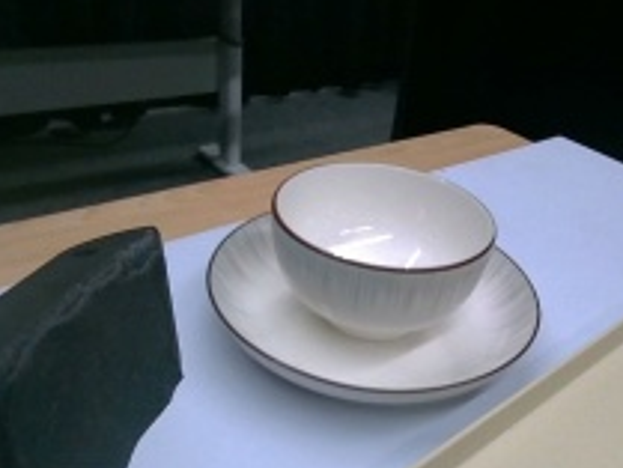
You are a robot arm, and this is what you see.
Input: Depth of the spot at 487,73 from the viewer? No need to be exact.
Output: 127cm
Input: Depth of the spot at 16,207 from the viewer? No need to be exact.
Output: 181cm
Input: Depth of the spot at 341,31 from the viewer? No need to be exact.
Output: 261cm
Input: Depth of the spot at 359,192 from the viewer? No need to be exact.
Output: 38cm
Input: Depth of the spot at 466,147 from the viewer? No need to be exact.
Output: 68cm
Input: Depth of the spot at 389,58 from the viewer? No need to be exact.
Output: 279cm
